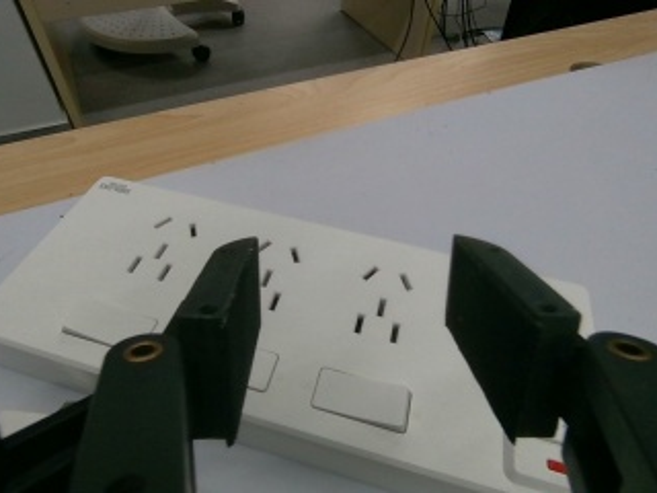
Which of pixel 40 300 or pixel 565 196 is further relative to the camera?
pixel 565 196

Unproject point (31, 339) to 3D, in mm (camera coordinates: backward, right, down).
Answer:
(-144, -99, 31)

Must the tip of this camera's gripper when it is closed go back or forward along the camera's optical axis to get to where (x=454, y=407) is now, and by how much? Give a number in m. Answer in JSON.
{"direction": "forward", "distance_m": 0.026}

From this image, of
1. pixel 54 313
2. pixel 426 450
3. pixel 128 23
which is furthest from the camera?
pixel 128 23

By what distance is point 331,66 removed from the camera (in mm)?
1592

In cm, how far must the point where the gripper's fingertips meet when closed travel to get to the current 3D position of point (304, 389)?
4.7

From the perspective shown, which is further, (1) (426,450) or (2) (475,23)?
(2) (475,23)

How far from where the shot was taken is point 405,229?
0.226 meters

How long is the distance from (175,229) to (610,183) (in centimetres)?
23.9

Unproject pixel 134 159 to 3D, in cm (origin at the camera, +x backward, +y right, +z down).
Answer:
(-28.0, -12.5, -5.6)

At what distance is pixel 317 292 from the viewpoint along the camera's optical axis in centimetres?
16.5

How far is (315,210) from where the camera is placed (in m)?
0.231

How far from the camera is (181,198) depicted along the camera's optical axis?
194mm

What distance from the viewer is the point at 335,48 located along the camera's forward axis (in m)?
1.690

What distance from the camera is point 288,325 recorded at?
6.10 inches

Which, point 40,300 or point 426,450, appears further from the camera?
point 40,300

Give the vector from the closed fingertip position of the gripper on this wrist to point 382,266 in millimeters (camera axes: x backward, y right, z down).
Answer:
(-62, 17, 0)

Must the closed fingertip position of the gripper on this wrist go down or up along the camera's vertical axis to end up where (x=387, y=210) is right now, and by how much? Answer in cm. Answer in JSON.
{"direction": "up", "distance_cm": 2.6}

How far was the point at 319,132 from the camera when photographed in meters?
0.312

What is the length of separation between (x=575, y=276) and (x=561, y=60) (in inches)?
11.11

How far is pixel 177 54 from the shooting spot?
1597 mm

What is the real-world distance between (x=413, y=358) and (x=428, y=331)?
1.2 centimetres

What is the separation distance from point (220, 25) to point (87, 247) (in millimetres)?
1871

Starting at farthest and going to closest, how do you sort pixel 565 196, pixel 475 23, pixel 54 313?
pixel 475 23, pixel 565 196, pixel 54 313

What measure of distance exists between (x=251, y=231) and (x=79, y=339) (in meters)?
0.075

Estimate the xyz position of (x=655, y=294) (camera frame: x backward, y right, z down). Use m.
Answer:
(-0.208, 0.149, 0.022)

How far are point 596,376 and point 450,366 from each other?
0.283 ft
